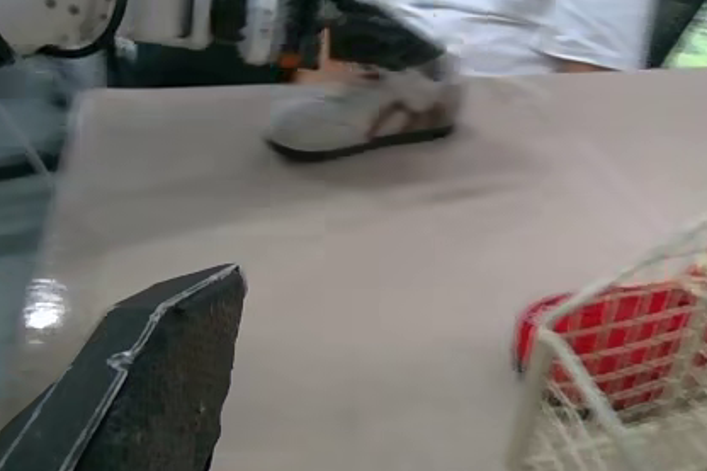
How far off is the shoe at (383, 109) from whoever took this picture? 479 mm, roughly.
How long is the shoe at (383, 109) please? close to 146 mm
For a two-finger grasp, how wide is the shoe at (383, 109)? I'd put it at 51 mm.
